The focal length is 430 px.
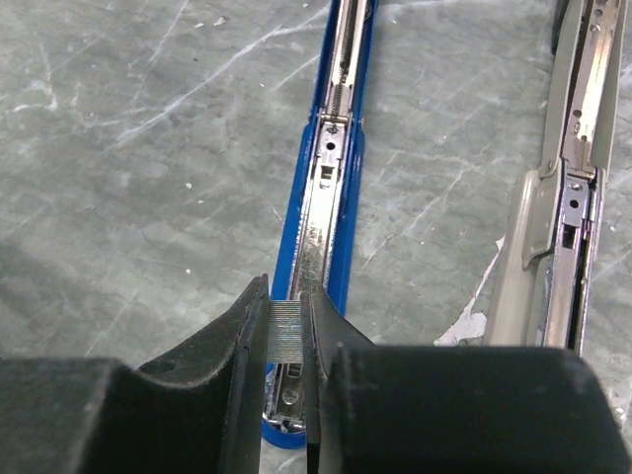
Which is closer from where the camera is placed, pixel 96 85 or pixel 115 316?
pixel 115 316

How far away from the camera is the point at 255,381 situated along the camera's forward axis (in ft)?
0.310

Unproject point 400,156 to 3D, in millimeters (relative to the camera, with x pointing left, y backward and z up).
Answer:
(-43, -222, 41)

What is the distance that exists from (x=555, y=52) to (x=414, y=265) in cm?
14.4

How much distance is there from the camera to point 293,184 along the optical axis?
0.215m

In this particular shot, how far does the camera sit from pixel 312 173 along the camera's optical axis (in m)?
0.188

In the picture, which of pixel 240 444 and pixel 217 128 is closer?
pixel 240 444

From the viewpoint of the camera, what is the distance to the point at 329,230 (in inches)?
7.12

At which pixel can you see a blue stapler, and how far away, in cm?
(336, 168), 19.0 cm

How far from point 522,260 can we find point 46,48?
28.2 centimetres

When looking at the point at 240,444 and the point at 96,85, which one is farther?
the point at 96,85

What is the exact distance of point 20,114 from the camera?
23.2cm

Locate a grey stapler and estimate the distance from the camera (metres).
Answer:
(570, 197), 0.188 metres

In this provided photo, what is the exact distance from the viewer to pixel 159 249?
21.1 cm

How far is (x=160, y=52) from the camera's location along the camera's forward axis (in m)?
0.240

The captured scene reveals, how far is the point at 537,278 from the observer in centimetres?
18.9

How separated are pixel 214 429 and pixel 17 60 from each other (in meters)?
0.275

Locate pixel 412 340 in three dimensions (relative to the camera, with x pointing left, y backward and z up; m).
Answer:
(-0.044, -0.198, -0.047)
